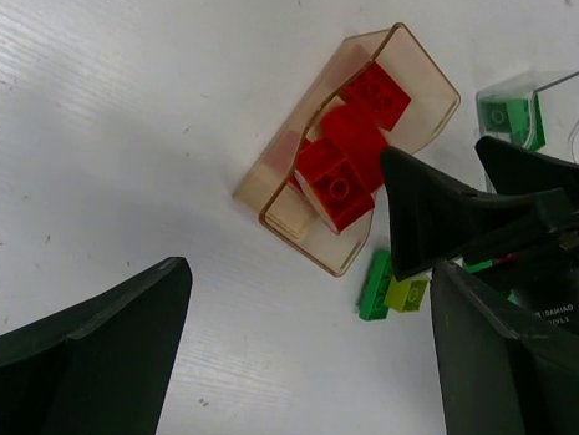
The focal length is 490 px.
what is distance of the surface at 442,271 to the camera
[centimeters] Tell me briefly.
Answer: The distance from the camera to the surface at 442,271 is 12.8 centimeters.
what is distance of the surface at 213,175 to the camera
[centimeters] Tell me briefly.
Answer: The distance from the camera to the surface at 213,175 is 34.9 centimeters.
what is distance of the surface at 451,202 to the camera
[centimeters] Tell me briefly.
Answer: The distance from the camera to the surface at 451,202 is 23.9 centimeters.
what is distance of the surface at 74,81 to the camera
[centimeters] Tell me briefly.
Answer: The distance from the camera to the surface at 74,81 is 29.9 centimeters.
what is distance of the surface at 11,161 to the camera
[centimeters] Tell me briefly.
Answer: The distance from the camera to the surface at 11,161 is 29.5 centimeters.
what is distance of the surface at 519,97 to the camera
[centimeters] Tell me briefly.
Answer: The distance from the camera to the surface at 519,97 is 40.3 centimeters.
